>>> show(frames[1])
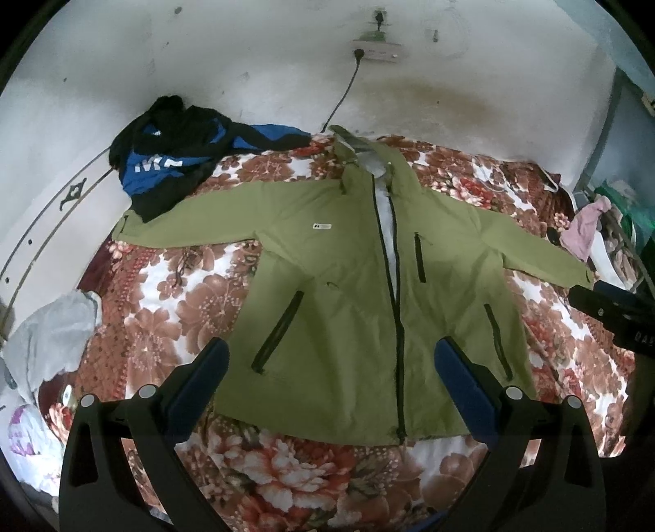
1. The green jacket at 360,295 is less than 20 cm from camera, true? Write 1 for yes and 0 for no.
0
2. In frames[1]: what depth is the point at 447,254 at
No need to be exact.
61 cm
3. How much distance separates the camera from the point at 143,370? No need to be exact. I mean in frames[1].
37 cm
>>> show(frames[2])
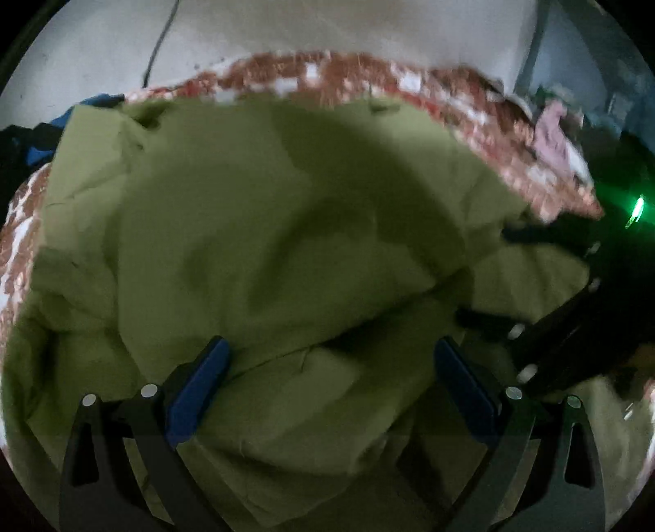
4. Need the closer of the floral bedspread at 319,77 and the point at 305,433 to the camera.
the point at 305,433
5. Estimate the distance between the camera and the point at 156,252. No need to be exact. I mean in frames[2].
12 cm
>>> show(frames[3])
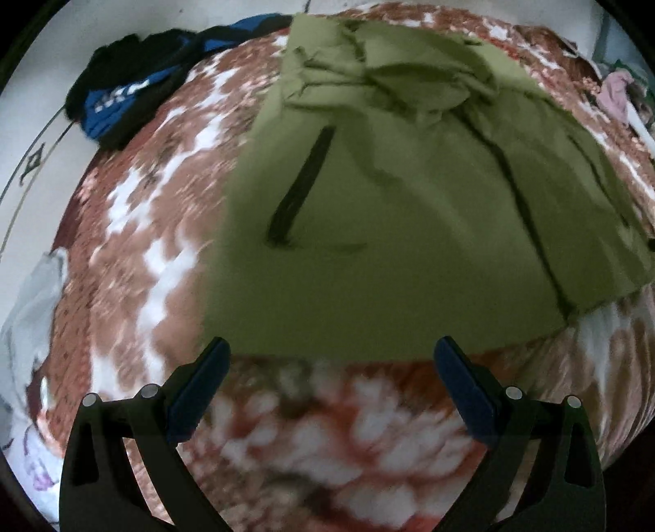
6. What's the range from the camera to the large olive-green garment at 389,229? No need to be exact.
21 cm
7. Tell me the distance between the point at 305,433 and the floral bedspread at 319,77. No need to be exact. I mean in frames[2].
60 cm
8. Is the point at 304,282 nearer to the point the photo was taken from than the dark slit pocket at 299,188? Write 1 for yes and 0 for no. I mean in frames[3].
1
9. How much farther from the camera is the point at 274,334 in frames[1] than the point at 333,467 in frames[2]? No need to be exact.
36 cm
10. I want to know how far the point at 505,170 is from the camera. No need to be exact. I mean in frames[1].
84 cm
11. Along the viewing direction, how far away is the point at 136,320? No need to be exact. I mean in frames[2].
10 cm
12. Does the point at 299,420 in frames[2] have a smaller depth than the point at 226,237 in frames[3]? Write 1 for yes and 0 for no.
1
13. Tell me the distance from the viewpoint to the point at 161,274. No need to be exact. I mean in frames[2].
12 cm
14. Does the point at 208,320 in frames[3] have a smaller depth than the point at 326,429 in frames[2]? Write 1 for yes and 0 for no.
0
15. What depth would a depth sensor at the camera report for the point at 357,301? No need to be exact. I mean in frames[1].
51 cm
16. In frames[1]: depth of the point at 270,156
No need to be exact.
86 cm
